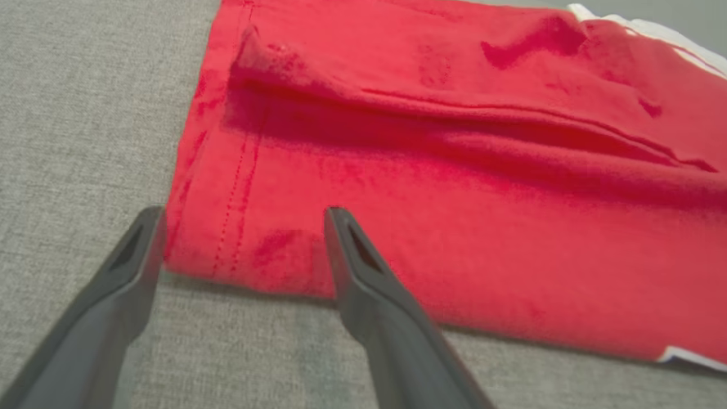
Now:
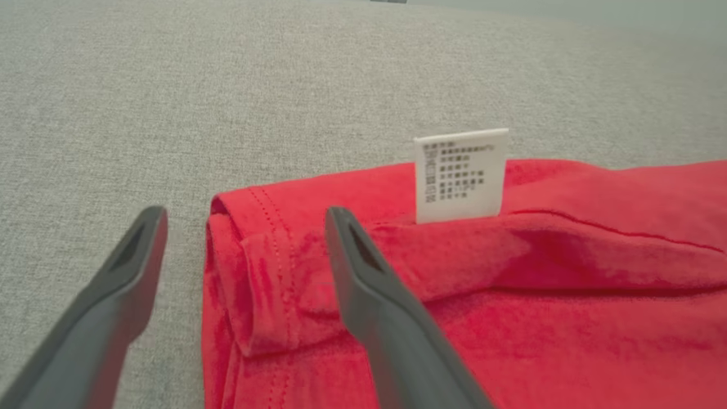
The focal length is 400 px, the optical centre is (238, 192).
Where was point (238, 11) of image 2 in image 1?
out of view
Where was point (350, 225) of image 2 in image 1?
on the gripper
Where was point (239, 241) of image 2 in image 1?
moved
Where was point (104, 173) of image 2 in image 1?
out of view
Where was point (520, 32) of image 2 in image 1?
hidden
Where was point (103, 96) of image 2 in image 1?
[4, 72]
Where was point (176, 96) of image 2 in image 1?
[114, 83]
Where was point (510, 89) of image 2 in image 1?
hidden
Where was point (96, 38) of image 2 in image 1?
out of view
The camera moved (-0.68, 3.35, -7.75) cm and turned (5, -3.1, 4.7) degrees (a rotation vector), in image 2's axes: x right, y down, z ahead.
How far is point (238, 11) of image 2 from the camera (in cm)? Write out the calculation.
In image 1: out of view, so can't triangulate
Estimated depth ≈ 35.7 cm
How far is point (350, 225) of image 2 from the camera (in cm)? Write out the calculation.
In image 1: it moves with the camera, so can't triangulate
Estimated depth ≈ 9.4 cm
